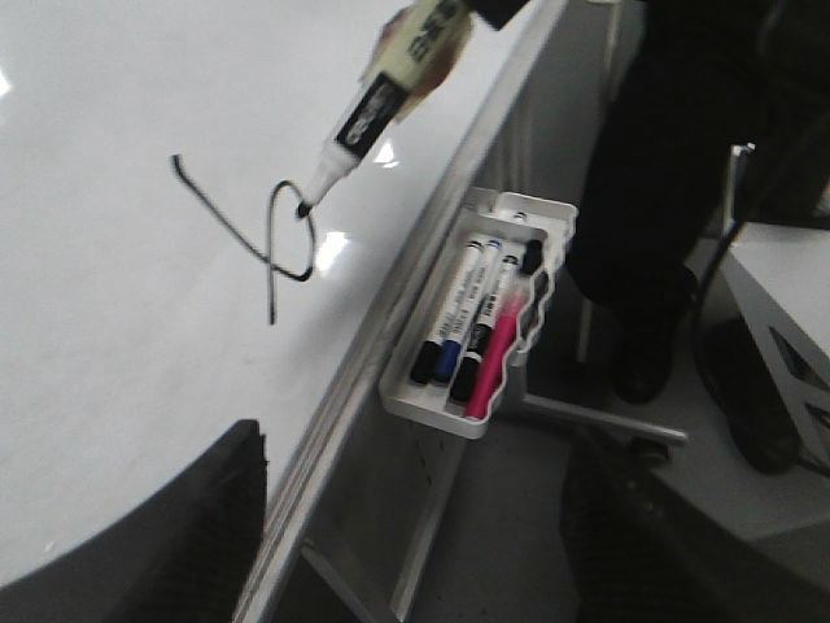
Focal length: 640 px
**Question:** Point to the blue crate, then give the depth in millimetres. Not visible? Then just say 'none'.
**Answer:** none

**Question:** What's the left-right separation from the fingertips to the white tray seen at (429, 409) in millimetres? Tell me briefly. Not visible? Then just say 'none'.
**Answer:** Looks like 15mm right.

